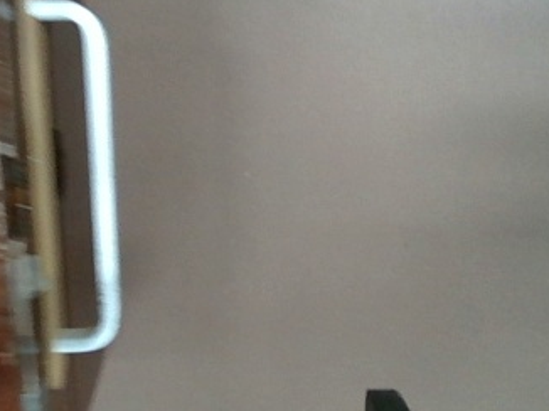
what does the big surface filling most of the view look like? plain, smooth greyish-beige
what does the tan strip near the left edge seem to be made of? it looks like it's made of wood.
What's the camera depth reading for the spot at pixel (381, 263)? 488 millimetres.
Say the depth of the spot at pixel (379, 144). 465 millimetres.
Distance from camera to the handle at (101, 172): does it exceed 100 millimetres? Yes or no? Yes.
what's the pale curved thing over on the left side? a handle
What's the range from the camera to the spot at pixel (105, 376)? 492 millimetres.
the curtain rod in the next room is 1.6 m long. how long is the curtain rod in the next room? the curtain rod is 1.6 m long.
